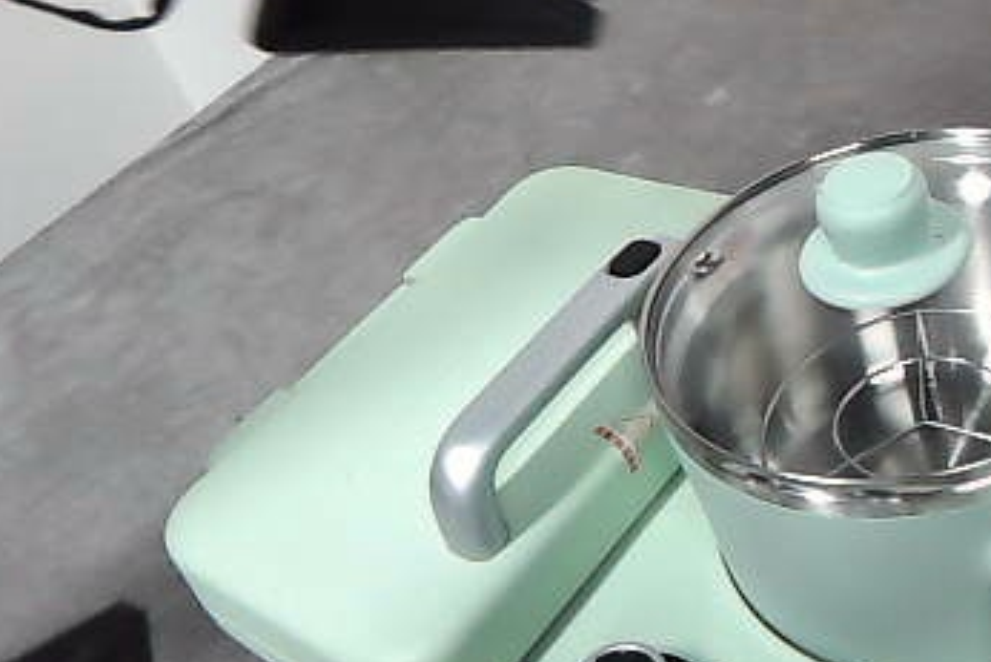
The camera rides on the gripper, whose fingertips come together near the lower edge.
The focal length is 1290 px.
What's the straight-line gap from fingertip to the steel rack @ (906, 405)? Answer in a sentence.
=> The straight-line distance between the gripper tips and the steel rack @ (906, 405) is 29.8cm.
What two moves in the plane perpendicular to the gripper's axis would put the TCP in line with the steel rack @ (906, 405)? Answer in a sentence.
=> To center the steel rack @ (906, 405) on the tool axis, the gripper moves 9.6cm to the right and 9.6cm down.
